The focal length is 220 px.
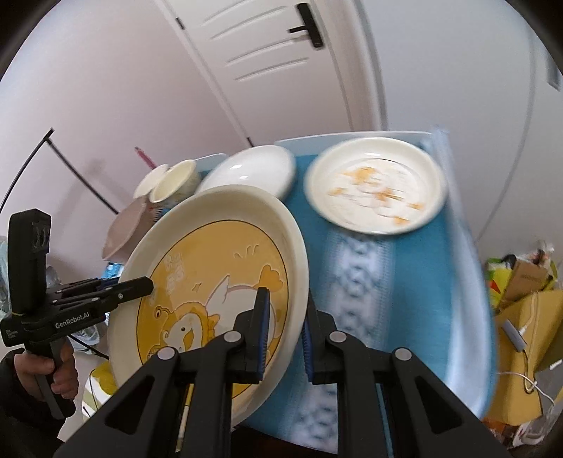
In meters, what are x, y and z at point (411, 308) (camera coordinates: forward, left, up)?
(0.161, -0.117, -0.062)

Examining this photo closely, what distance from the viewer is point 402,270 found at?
183mm

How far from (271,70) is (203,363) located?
119.6cm

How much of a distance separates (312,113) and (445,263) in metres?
1.134

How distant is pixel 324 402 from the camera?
0.467ft

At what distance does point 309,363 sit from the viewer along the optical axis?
0.222 ft

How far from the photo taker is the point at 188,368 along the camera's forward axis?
2.43 inches

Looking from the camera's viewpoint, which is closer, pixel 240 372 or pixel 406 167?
pixel 240 372

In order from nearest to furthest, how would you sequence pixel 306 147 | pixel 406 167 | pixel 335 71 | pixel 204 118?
pixel 406 167 → pixel 306 147 → pixel 335 71 → pixel 204 118

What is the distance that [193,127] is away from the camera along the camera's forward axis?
98.7cm

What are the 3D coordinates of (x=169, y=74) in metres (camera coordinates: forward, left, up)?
(0.755, 0.559, 0.826)

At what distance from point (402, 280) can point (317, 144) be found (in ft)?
0.765

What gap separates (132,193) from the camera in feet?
2.562

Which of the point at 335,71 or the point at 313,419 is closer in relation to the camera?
the point at 313,419

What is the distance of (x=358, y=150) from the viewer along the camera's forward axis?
267 millimetres

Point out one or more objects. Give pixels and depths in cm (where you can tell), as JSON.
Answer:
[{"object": "black handle", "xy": [311, 26]}, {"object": "cloth", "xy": [415, 274], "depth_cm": 17.5}]

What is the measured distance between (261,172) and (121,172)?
778 mm

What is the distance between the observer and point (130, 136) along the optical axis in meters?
0.708
